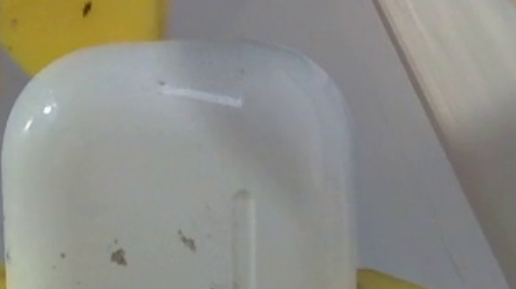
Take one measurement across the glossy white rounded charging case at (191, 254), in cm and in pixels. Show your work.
Real size ≈ 4.2 cm
Endpoints: (5, 254), (353, 254)
Apparent size = 353 - 5 = 348 px
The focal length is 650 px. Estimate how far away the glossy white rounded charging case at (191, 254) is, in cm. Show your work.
Distance from the camera = focal length * real size / apparent size = 650 * 4.2 / 348 = 7.8 cm
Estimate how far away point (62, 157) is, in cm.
7.6
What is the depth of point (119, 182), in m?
0.075
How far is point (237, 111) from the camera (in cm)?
7.4
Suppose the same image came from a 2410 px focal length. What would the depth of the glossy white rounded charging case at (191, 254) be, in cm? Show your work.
Distance from the camera = focal length * real size / apparent size = 2410 * 4.2 / 348 = 29.1 cm
